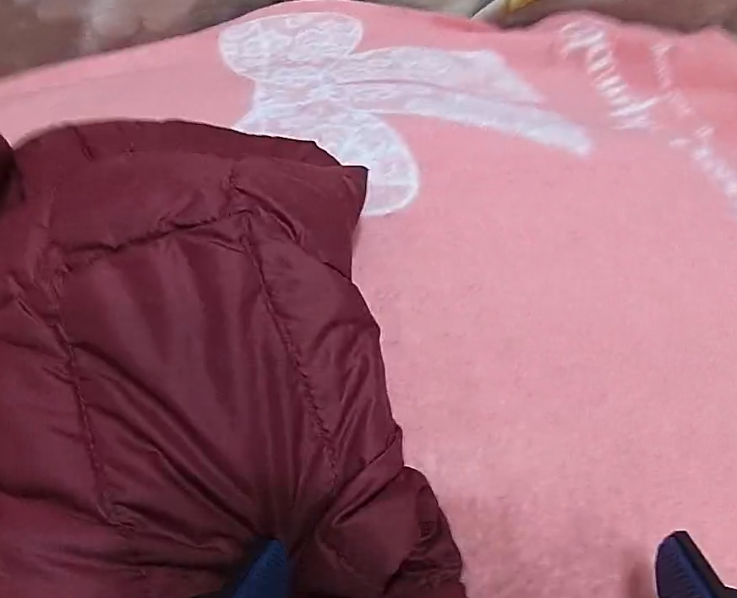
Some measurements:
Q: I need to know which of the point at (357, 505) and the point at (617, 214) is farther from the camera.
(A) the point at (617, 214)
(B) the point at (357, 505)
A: (A) the point at (617, 214)
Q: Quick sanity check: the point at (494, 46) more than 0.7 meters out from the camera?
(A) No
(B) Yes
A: (A) No
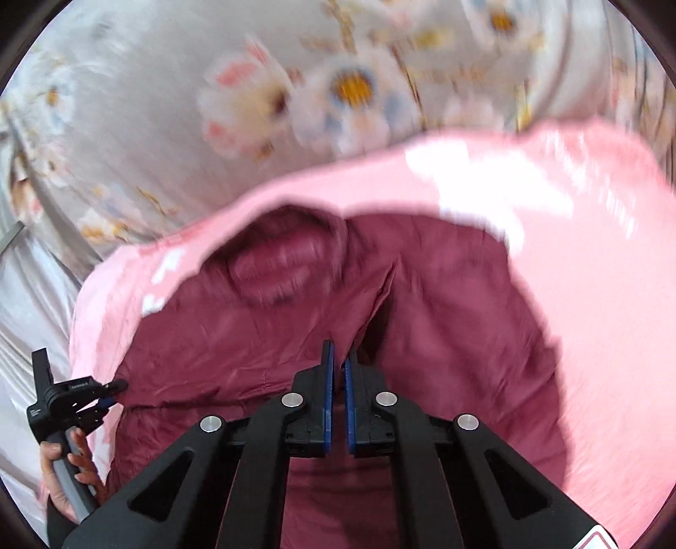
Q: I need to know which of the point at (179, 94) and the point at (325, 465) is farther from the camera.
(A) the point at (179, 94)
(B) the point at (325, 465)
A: (A) the point at (179, 94)
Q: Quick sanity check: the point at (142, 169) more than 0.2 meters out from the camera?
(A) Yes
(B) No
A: (A) Yes
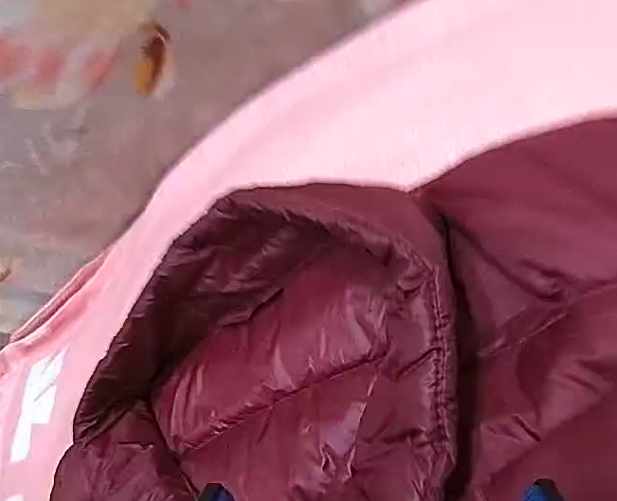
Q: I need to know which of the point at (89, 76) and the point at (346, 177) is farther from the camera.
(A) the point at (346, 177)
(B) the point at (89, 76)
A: (B) the point at (89, 76)
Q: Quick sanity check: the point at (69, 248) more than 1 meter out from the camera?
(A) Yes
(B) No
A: (B) No
